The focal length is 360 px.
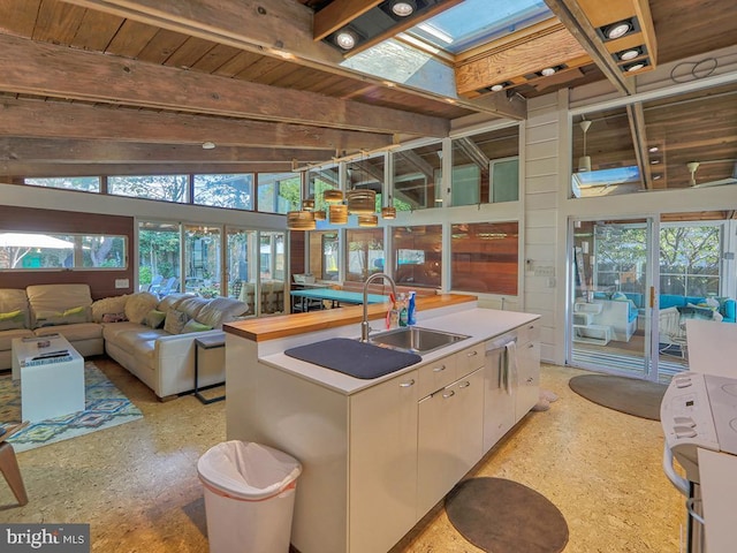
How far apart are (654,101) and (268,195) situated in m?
7.15

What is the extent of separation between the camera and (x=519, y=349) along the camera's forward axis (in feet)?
9.57

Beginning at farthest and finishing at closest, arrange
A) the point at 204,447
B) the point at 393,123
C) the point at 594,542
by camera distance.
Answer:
1. the point at 393,123
2. the point at 204,447
3. the point at 594,542

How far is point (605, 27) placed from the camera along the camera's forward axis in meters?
2.21

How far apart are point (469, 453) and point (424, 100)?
3.97 meters

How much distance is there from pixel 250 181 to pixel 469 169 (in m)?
4.97

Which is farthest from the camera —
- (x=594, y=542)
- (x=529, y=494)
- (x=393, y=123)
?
(x=393, y=123)

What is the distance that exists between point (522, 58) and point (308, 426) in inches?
123

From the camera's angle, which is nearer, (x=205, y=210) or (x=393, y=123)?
(x=393, y=123)

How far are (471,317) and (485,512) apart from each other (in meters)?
1.56

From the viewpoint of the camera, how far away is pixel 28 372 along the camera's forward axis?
3.08 metres

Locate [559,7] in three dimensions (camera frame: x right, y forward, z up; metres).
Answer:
(1.05, 1.99, 1.48)

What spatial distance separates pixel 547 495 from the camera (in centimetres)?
223

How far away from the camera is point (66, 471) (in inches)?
94.9

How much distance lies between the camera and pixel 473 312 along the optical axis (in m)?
3.53

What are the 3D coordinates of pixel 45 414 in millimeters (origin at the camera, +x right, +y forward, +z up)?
(-2843, 3180, -1211)

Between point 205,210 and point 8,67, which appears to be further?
point 205,210

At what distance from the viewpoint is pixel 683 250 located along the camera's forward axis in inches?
195

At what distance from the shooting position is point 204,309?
4.48 meters

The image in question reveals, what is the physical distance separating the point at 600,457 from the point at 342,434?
89.3 inches

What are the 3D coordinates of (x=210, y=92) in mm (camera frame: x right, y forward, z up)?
(-1294, 2953, 1501)

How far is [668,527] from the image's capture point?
77.7 inches

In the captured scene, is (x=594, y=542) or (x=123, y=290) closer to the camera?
(x=594, y=542)
